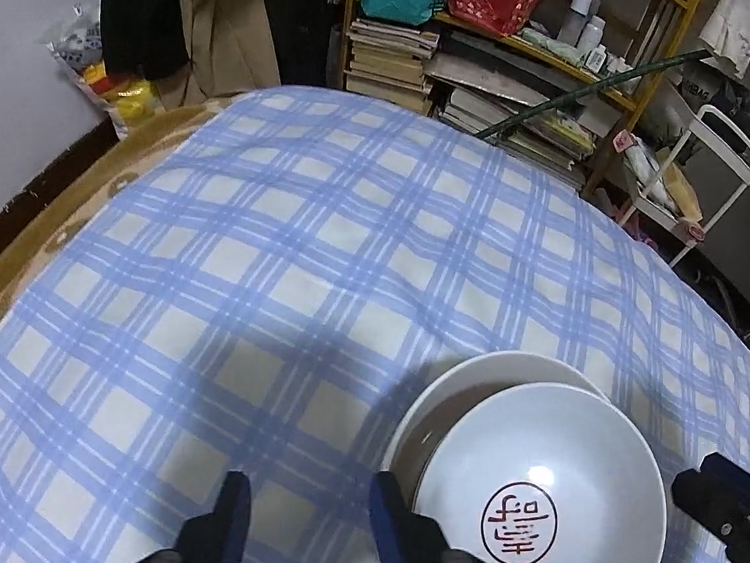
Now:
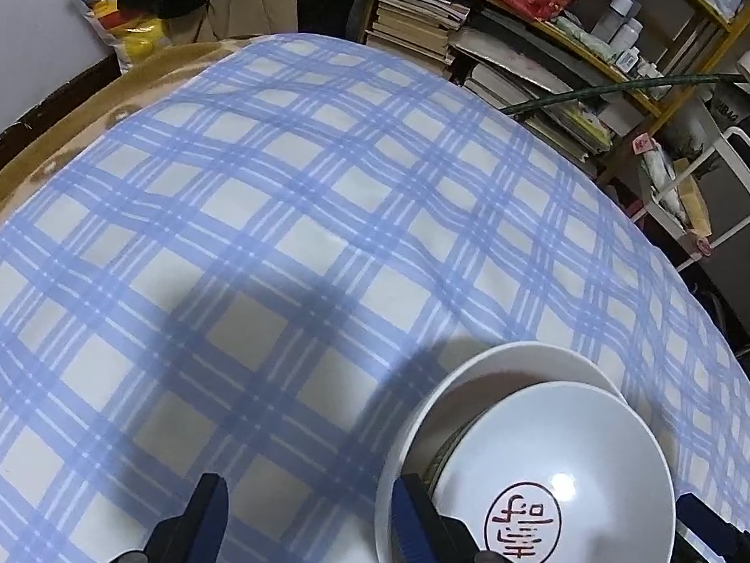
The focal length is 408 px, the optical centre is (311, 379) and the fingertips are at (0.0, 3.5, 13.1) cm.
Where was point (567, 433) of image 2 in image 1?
[551, 433]
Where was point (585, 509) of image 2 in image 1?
[579, 505]
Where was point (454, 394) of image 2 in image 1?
[439, 407]
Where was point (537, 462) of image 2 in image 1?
[527, 462]
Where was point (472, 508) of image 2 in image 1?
[465, 509]
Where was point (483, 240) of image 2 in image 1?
[461, 264]
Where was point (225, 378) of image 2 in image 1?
[234, 416]
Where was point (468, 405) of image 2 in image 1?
[450, 416]
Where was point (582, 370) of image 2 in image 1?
[553, 372]
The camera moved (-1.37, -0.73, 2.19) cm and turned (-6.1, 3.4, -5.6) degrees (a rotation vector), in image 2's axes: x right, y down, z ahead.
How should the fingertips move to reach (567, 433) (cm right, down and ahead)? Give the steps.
Match in image 1: (551, 433)
Lens distortion: too large to triangulate
Depth by eye: about 14.2 cm
Right of the camera: about 10.5 cm
Down from the camera: about 2.2 cm
From the fingertips = (right, down, depth) - fingertips = (10.5, 2.2, 14.2) - (0.0, 3.5, 13.1) = (10.5, -1.3, 1.1) cm
Between the fingers? no
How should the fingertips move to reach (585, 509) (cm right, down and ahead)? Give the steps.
Match in image 1: (579, 505)
Lens distortion: too large to triangulate
Depth by eye: about 14.5 cm
Right of the camera: about 12.3 cm
Down from the camera: about 5.9 cm
From the fingertips = (right, down, depth) - fingertips = (12.3, 5.9, 14.5) - (0.0, 3.5, 13.1) = (12.3, 2.4, 1.4) cm
Between the fingers? no
